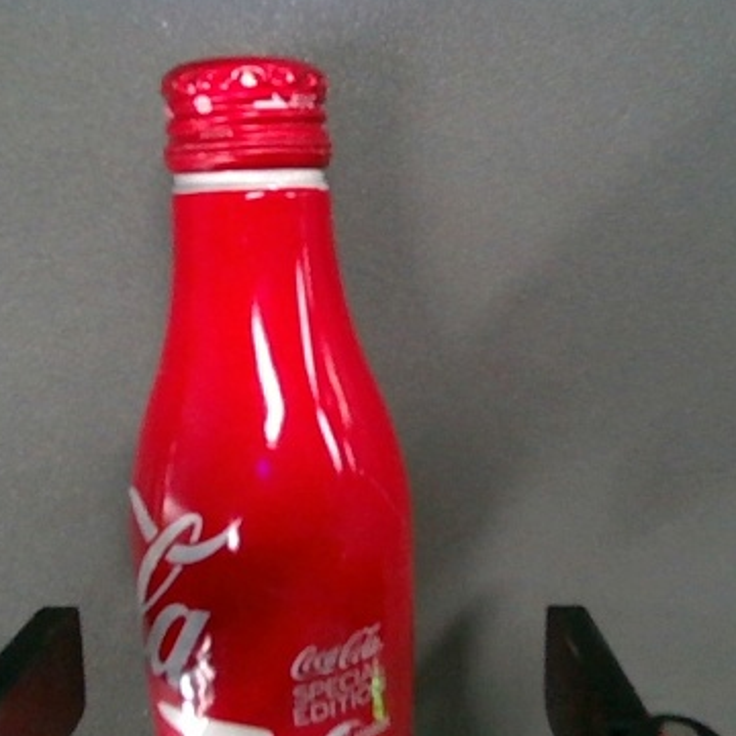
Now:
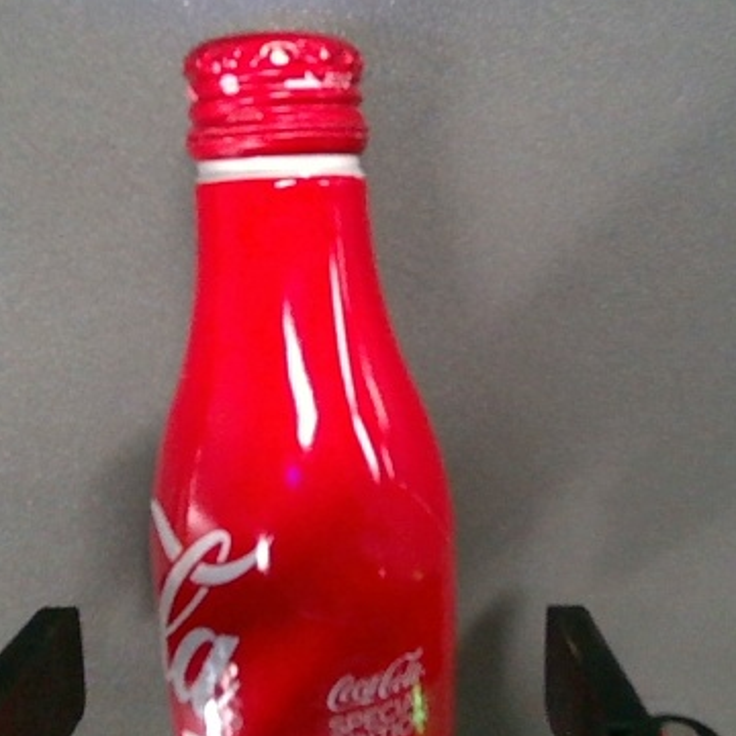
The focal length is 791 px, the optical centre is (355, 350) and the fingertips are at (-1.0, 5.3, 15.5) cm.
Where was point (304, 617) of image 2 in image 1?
[271, 593]
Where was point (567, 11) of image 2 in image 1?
[520, 35]
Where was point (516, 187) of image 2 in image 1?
[473, 197]
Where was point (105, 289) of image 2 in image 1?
[87, 291]
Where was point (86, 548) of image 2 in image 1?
[69, 535]
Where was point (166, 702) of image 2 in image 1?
[144, 683]
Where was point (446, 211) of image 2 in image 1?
[408, 219]
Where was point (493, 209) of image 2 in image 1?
[452, 217]
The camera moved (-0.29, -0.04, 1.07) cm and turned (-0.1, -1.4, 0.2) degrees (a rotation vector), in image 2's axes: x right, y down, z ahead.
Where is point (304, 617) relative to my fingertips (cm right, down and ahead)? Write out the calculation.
Same point in image 1: (271, 593)
Lens distortion: small
Corrected for the turn = (271, 593) rotated by (0.1, 1.4, -0.2) degrees = (291, 591)
Parallax in y = 591 - 617 = -26 px
Pixels from centre = 591 - 350 = 241 px
Depth = (focal length * move down - pixels from centre * move ahead) / parallax = (791 * (-0.04) - 241 * 1.07) / (-26) = (-31.64 - 257.87) / (-26) = -289.51 / (-26) = 11.1 cm
Right of the camera = (x - centre x) * depth / focal length = (304 - 355) * 11.1 / 791 = -0.7 cm
Down from the camera = (y - centre y) * depth / focal length = (617 - 350) * 11.1 / 791 = 3.7 cm
From the fingertips = (right, down, depth) - fingertips = (-0.7, 3.7, 11.1) - (-1.0, 5.3, 15.5) = (0.3, -1.6, -4.4) cm
Between the fingers? no
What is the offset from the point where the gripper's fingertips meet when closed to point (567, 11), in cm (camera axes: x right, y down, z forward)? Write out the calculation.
Same point in image 1: (520, 35)
Lens distortion: small
Corrected for the turn = (520, 35) rotated by (0.1, 1.4, -0.2) degrees = (539, 31)
Parallax in x = 539 - 567 = -28 px
Pixels from centre = 539 - 355 = 184 px
Depth = (focal length * move right - pixels from centre * move ahead) / parallax = (791 * (-0.29) - 184 * 1.07) / (-28) = (-229.39 - 196.88) / (-28) = -426.27 / (-28) = 15.2 cm
Right of the camera = (x - centre x) * depth / focal length = (567 - 355) * 15.2 / 791 = 4.1 cm
Down from the camera = (y - centre y) * depth / focal length = (11 - 350) * 15.2 / 791 = -6.5 cm
From the fingertips = (right, down, depth) - fingertips = (4.1, -6.5, 15.2) - (-1.0, 5.3, 15.5) = (5.1, -11.8, -0.3) cm
Between the fingers? no
